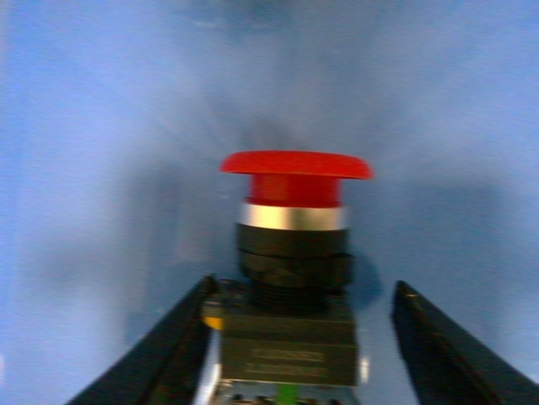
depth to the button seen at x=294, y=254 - 3.3 in
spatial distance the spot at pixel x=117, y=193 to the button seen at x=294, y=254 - 2.5 in
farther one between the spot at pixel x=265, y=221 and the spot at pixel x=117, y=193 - the spot at pixel x=117, y=193
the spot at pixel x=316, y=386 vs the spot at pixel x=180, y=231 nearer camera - the spot at pixel x=316, y=386
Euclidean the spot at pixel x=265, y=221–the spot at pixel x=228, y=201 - 1.1 in
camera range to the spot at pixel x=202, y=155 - 4.3 in
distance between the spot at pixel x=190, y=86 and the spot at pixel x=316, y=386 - 3.7 in
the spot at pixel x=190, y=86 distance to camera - 4.3 in
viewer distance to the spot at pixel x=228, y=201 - 4.3 in
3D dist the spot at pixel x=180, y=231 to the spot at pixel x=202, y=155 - 1.0 in
